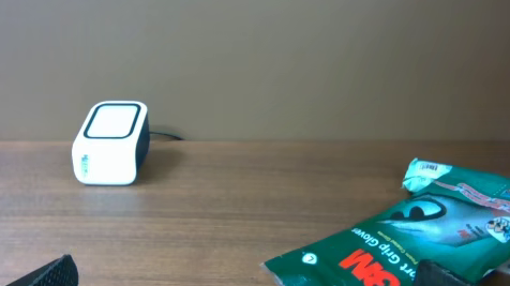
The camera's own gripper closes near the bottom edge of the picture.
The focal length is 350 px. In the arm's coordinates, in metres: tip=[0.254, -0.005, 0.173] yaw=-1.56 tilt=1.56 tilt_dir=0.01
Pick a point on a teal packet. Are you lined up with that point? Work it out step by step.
Teal packet: pixel (476, 215)
Going straight down, the gripper lands: below the image
Gap right in the image ≈ 0.235 m
Gap up in the image ≈ 0.218 m
Image right, in the arm's axes = (cos(yaw), sin(yaw)) = (cos(-1.56), sin(-1.56)) = (0.011, -1.000)
Image up, in the arm's axes = (-sin(yaw), cos(yaw)) = (1.000, 0.011)
Move = gap right * image right + gap up * image up = 0.235 * (0.011, -1.000) + 0.218 * (1.000, 0.011) = (0.221, -0.233) m
New position = tip + move = (0.254, -0.005) + (0.221, -0.233) = (0.475, -0.238) m
Length of the move = sqrt(0.221^2 + (-0.233)^2) = 0.321 m
Lined up (within 0.02 m)? 0.321 >= 0.02, so no
